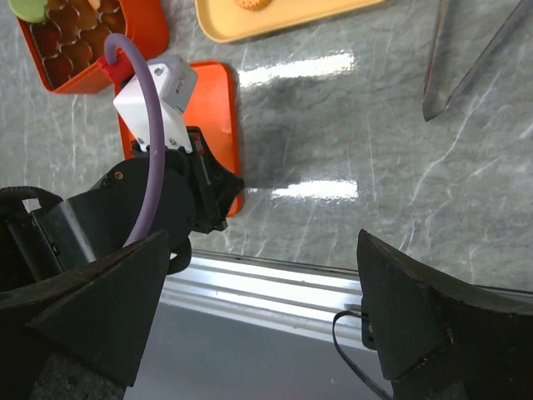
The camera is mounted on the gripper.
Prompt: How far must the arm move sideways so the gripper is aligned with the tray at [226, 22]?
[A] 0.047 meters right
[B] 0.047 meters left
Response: B

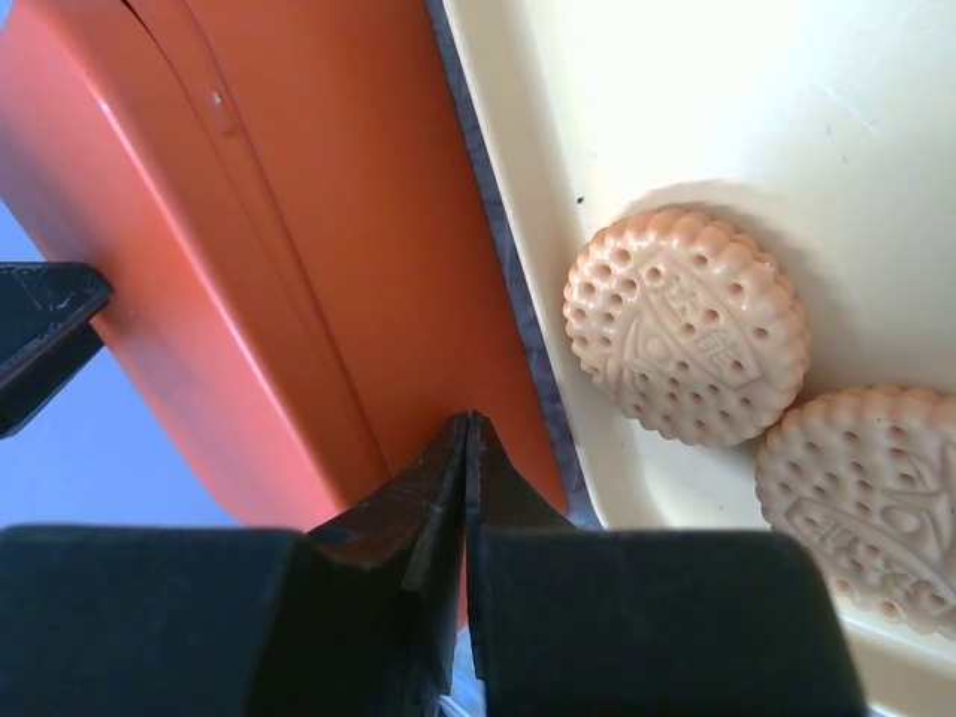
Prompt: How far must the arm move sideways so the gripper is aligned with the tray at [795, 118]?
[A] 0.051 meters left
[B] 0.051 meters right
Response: B

